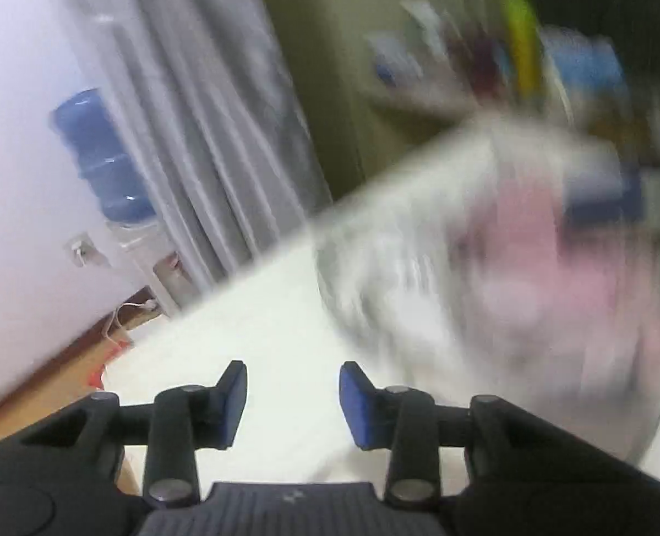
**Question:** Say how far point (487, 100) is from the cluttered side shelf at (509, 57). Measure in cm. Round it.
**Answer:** 12 cm

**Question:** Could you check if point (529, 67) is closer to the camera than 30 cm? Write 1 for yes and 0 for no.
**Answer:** 0

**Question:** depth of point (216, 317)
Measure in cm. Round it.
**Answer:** 37 cm

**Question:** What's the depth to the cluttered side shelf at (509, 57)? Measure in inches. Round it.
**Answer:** 29 in

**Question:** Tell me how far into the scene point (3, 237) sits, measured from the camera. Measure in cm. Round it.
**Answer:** 94 cm

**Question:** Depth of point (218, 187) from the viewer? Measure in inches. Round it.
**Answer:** 37 in

